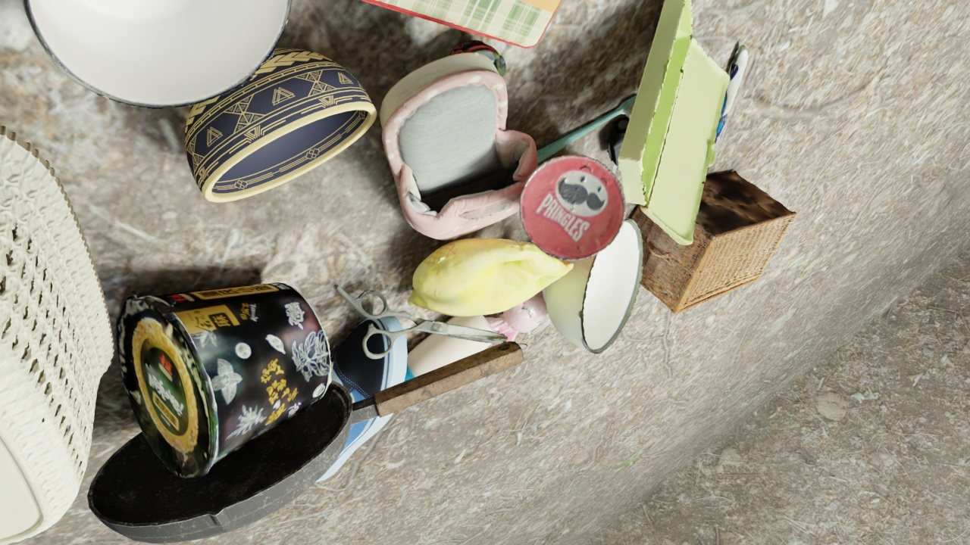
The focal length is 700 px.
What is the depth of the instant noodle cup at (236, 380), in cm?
52.4
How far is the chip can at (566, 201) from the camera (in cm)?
58.9
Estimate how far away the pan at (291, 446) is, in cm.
56.7
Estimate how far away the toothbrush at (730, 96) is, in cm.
77.7
